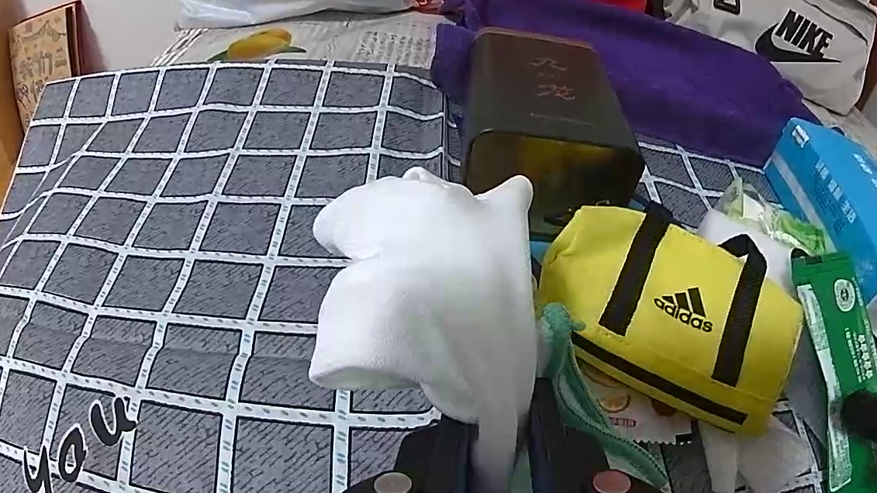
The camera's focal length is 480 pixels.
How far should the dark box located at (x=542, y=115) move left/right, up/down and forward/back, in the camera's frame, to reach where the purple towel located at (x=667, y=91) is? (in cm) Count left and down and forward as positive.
[-9.9, -5.7, 9.9]
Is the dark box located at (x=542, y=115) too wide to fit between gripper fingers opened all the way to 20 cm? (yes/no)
no
